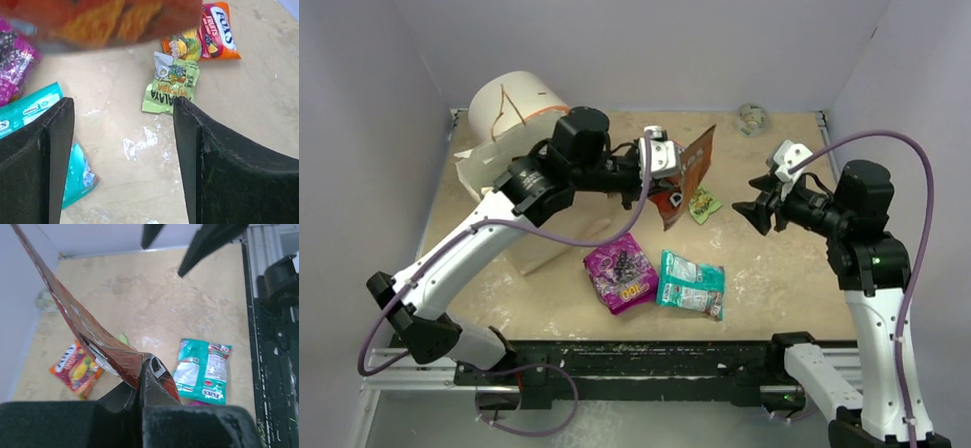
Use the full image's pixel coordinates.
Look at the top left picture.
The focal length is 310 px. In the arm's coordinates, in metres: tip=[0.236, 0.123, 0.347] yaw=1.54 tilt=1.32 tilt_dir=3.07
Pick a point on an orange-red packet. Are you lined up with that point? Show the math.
Orange-red packet: pixel (215, 30)
Spot straight below the gripper: (87, 170)
Error right in the image ~ 0.216 m
Error up in the image ~ 0.242 m
Image right, in the arm's axes = (cos(yaw), sin(yaw)) = (cos(1.54), sin(1.54)) = (0.031, 1.000)
Image up, in the arm's axes = (-sin(yaw), cos(yaw)) = (-1.000, 0.031)
Move = error right * image right + error up * image up = 0.216 * (0.031, 1.000) + 0.242 * (-1.000, 0.031) = (-0.235, 0.224) m
Goal = tip + move = (0.236, 0.123) + (-0.235, 0.224) = (0.001, 0.347) m
Distance to move = sqrt((-0.235)**2 + 0.224**2) = 0.325 m
Lined up (within 0.02 m)? 0.325 >= 0.02, so no
